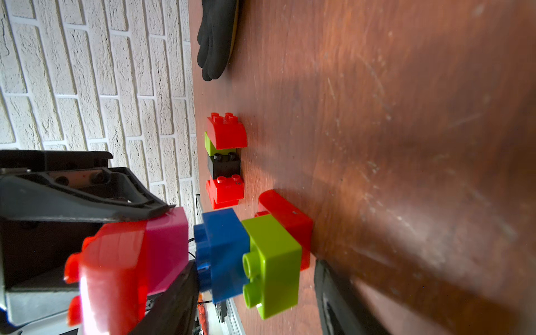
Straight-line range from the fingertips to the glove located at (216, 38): 182 mm.
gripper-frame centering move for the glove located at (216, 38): 40 mm left, 108 mm up.
